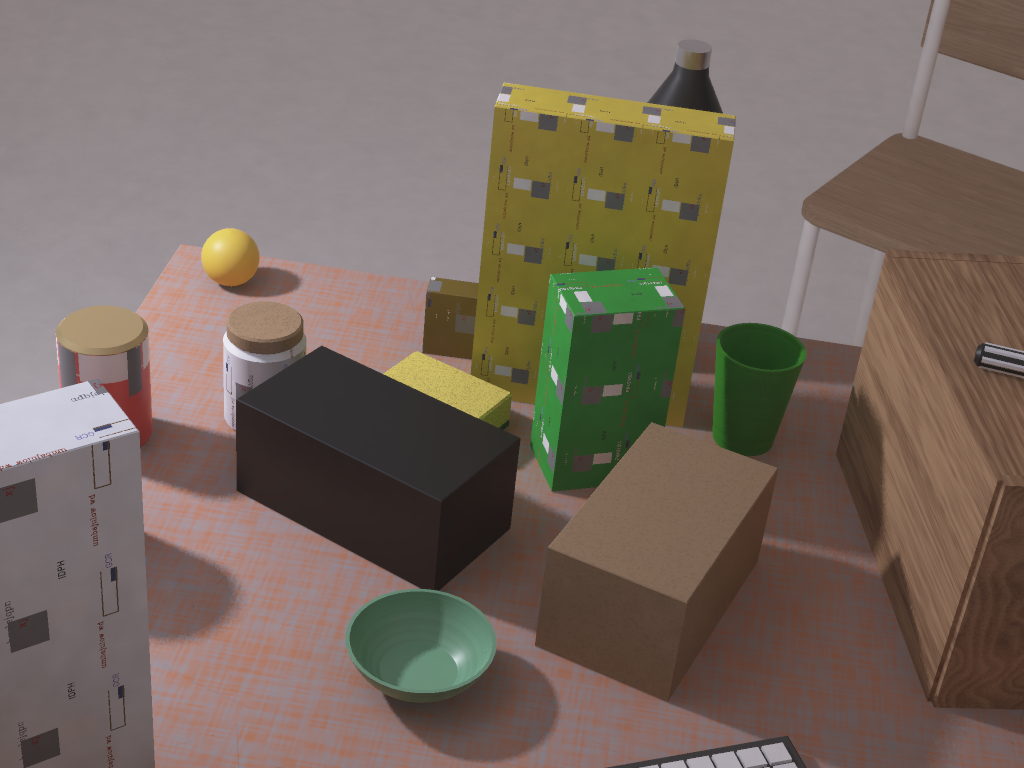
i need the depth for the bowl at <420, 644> 1.22 metres from the camera.
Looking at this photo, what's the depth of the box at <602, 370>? It's roughly 1.34 metres from the lens.
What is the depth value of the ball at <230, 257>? Maybe 1.59 metres.
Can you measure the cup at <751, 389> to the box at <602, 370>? I get 0.16 metres.
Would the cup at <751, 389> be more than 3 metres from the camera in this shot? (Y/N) N.
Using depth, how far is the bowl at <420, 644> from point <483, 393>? ~0.30 metres
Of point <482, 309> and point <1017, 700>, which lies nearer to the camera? point <1017, 700>
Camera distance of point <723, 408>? It's about 1.45 metres away.
